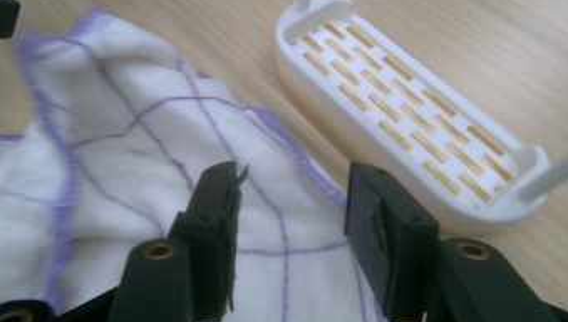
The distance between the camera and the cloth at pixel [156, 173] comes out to 17.2 centimetres.
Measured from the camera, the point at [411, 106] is 20.6 centimetres away.
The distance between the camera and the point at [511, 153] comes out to 19.4 centimetres.
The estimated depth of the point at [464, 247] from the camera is 7.1 centimetres.
